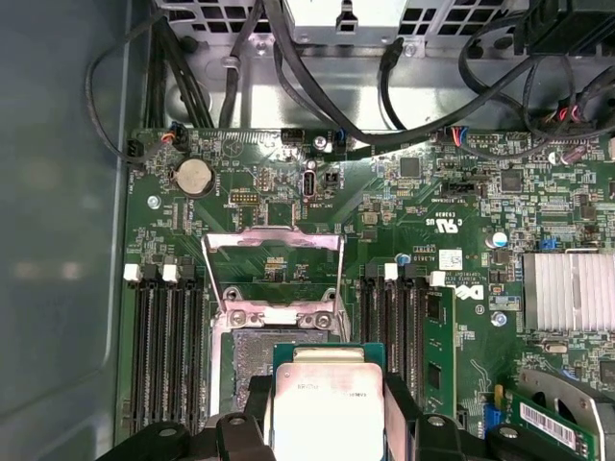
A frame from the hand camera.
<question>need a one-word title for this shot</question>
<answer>Motherboard</answer>
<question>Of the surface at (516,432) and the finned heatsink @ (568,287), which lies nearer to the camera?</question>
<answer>the surface at (516,432)</answer>
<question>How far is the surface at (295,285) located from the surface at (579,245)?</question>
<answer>16.2 cm</answer>
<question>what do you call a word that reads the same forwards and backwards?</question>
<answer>It's called a palindrome.</answer>
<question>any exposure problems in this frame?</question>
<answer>Yes, the chip's metal lid is blown out</answer>
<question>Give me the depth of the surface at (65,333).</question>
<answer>16.9 cm</answer>
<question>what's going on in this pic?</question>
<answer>A black gripper holds a CPU over a green Dell server motherboard, near an open processor socket with memory slots on both sides.</answer>
